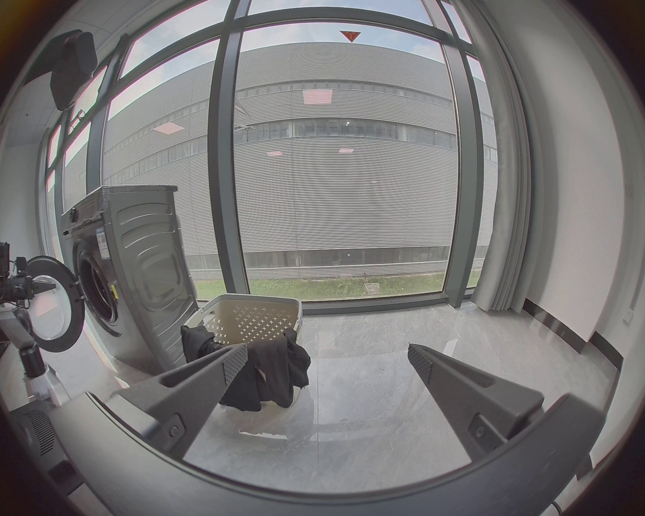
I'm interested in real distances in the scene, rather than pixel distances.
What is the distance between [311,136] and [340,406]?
124.8 cm

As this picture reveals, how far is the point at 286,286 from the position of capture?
3.638ft

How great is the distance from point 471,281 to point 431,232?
575mm

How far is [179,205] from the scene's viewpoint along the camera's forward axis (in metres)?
0.904

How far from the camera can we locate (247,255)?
1.035 m

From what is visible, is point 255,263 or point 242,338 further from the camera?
point 255,263

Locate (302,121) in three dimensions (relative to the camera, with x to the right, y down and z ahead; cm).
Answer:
(-10.9, -74.1, 79.6)

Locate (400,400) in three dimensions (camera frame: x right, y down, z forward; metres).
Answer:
(0.295, 0.543, 0.515)

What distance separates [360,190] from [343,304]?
0.708 metres

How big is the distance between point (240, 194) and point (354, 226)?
691 mm

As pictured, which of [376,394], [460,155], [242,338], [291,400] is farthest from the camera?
[460,155]

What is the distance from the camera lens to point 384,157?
87.5cm

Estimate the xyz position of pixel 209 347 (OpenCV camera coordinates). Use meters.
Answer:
(-0.323, 0.256, 0.412)

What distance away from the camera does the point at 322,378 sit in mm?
646

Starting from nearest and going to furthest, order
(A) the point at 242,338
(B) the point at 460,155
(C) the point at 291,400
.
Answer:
1. (C) the point at 291,400
2. (A) the point at 242,338
3. (B) the point at 460,155

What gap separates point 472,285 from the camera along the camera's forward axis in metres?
1.119

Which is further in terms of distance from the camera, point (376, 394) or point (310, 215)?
point (310, 215)

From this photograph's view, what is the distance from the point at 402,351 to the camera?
75.6 centimetres

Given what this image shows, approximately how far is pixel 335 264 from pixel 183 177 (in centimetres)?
111.0

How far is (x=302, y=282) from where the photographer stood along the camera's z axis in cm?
110.3

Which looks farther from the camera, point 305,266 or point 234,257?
point 305,266

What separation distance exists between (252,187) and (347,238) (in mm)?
623

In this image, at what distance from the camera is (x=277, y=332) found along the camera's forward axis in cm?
68.3
